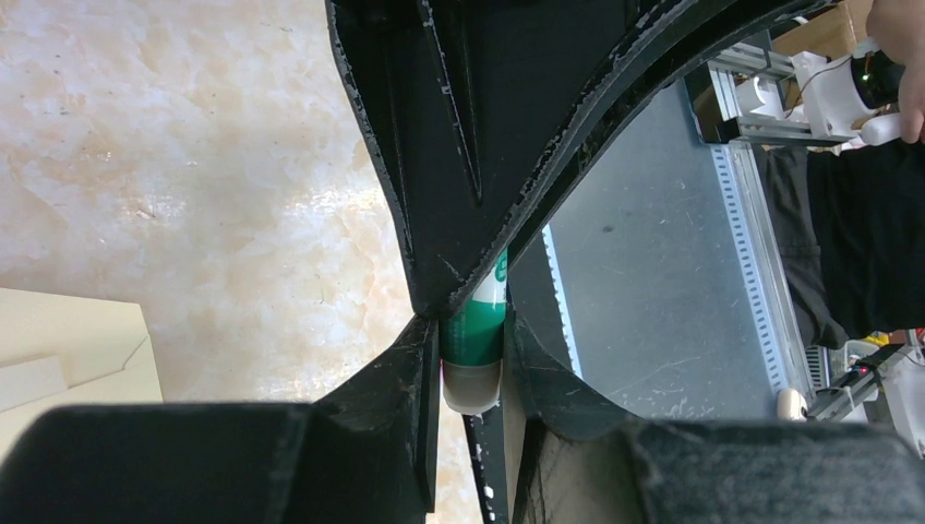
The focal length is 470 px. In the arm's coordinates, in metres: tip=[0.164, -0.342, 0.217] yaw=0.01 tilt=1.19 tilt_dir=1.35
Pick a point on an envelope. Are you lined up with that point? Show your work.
Envelope: at (75, 341)
Where the gripper would land if lowered straight down: (318, 357)
Error right in the image ≈ -0.131 m
Error up in the image ≈ 0.004 m
Image right, in the arm's axes = (cos(yaw), sin(yaw)) = (cos(0.01), sin(0.01)) = (1.000, 0.010)
Image up, in the arm's axes = (-sin(yaw), cos(yaw)) = (-0.010, 1.000)
Move = error right * image right + error up * image up = -0.131 * (1.000, 0.010) + 0.004 * (-0.010, 1.000) = (-0.131, 0.003) m
Goal = tip + move = (0.164, -0.342) + (-0.131, 0.003) = (0.033, -0.339) m
Distance to move = sqrt((-0.131)^2 + 0.003^2) = 0.131 m
Lined up (within 0.02 m)? 0.131 >= 0.02, so no
